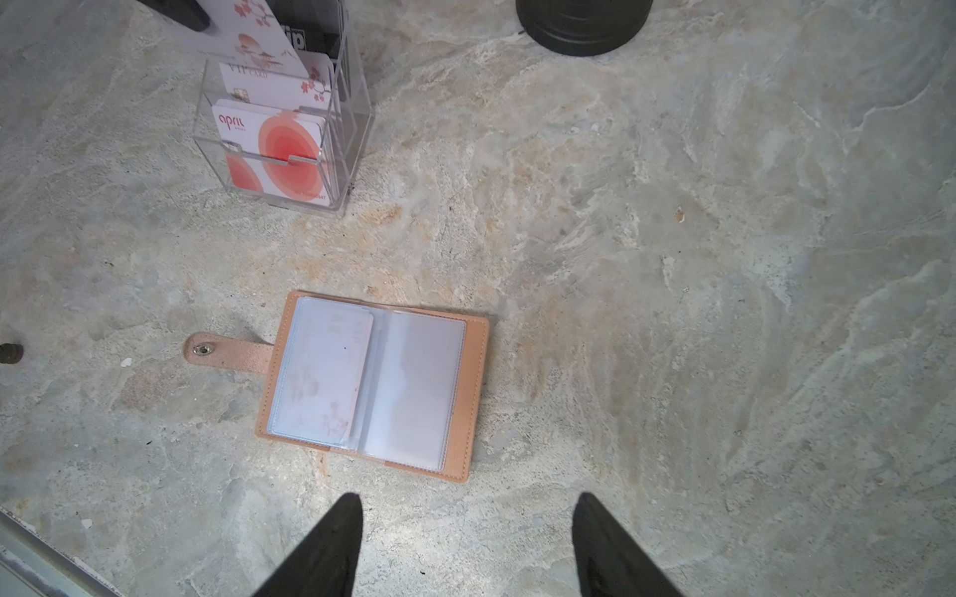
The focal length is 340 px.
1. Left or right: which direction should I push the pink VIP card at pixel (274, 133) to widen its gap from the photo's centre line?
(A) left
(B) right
A
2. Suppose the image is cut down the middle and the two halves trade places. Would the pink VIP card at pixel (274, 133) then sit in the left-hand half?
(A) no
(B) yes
A
